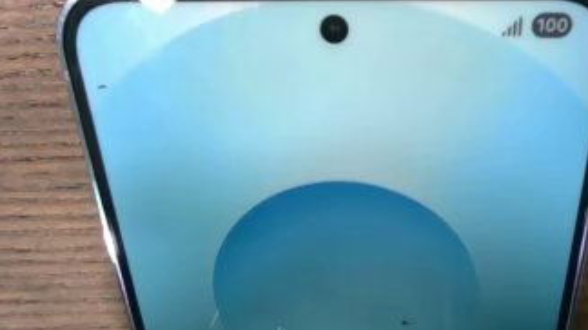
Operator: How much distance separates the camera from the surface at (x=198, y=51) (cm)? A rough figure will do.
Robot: The camera is 8 centimeters from the surface at (x=198, y=51).
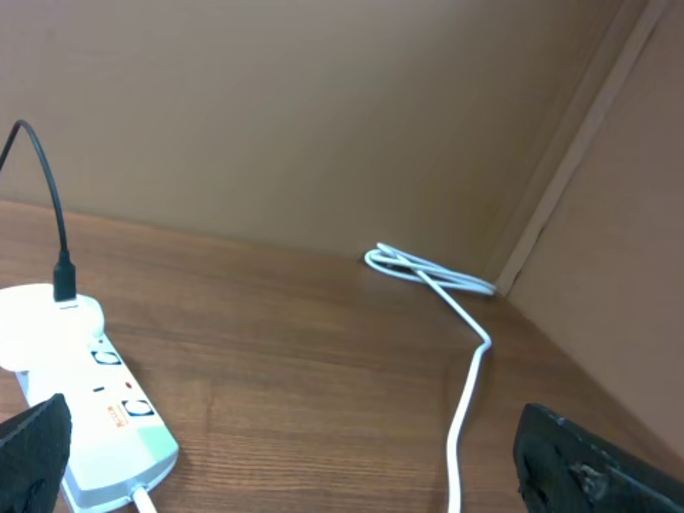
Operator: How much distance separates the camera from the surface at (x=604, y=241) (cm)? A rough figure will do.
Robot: The camera is 67 centimeters from the surface at (x=604, y=241).
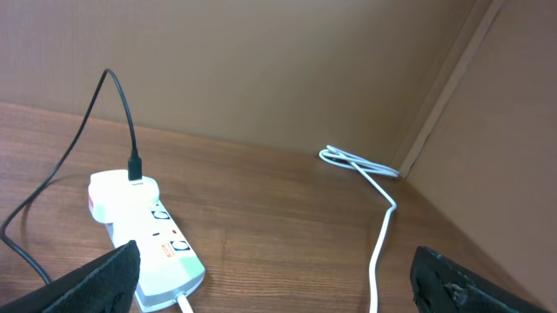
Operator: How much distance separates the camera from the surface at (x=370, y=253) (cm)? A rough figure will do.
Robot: The camera is 42 centimeters from the surface at (x=370, y=253).
